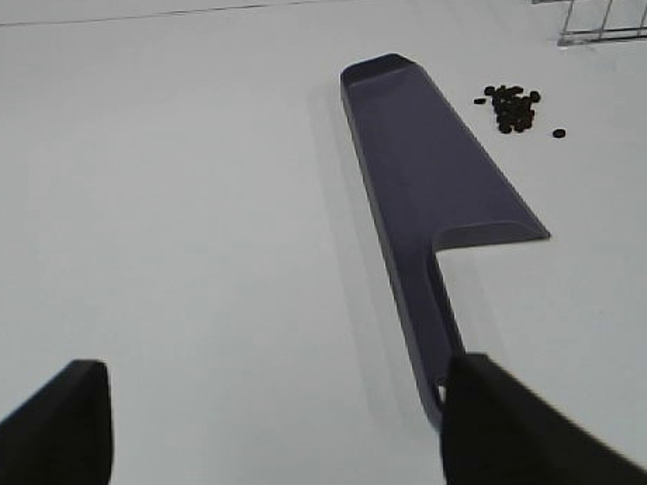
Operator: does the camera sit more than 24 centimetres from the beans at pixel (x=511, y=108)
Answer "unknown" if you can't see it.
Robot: yes
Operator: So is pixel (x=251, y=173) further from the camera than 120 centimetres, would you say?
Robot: no
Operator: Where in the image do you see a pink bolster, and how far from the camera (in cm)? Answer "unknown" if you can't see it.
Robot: unknown
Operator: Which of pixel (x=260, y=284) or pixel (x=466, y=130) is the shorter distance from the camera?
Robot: pixel (x=260, y=284)
